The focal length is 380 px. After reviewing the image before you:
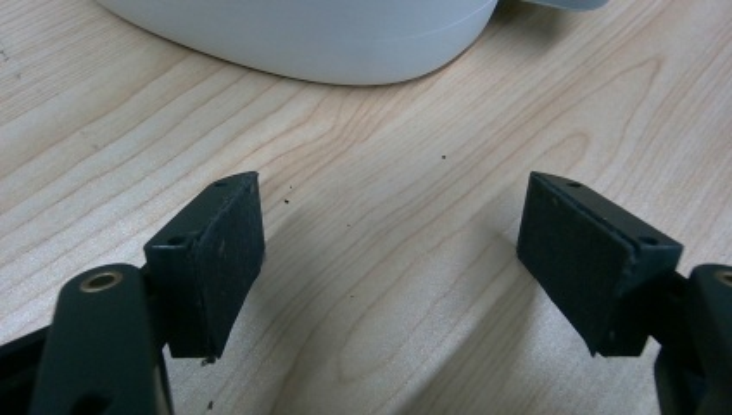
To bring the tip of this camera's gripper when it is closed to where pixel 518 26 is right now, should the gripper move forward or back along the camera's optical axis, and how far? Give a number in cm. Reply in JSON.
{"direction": "forward", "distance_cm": 3.5}

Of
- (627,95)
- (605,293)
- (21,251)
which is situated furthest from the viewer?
(627,95)

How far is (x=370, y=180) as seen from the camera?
0.375 feet

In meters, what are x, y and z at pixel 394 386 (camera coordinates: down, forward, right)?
(0.043, 0.090, 0.007)

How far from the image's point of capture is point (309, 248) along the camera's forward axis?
10.5cm

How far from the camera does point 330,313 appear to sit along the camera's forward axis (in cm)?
9.8

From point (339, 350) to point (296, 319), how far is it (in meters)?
0.01

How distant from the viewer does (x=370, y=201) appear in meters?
0.11

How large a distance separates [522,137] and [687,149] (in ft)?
0.17

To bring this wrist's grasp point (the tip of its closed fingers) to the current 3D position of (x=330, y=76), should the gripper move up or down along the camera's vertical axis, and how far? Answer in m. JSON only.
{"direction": "up", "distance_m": 0.038}

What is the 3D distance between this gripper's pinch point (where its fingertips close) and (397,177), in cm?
1.0

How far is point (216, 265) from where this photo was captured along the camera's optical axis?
70 millimetres

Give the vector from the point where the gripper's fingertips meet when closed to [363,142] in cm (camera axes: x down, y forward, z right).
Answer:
(-1.6, 1.2, -0.6)

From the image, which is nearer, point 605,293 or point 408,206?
point 605,293

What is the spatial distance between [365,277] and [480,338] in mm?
33

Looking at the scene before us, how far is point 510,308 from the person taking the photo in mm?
98

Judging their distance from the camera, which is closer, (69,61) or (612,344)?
(612,344)

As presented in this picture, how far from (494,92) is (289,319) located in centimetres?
9.9

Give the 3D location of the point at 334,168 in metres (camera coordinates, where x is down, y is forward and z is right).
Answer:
(-0.012, 0.116, -0.010)

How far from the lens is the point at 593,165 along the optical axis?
0.12 m

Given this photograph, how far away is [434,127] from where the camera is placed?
12.3 cm

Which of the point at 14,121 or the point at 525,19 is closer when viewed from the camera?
the point at 14,121

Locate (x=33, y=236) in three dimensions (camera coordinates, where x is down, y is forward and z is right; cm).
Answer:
(0.8, 10.6, -9.5)

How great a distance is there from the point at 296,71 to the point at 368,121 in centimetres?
2.9

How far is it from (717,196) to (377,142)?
0.10 m

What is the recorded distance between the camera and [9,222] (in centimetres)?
10.7

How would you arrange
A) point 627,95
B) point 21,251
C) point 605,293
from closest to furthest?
point 605,293 → point 21,251 → point 627,95
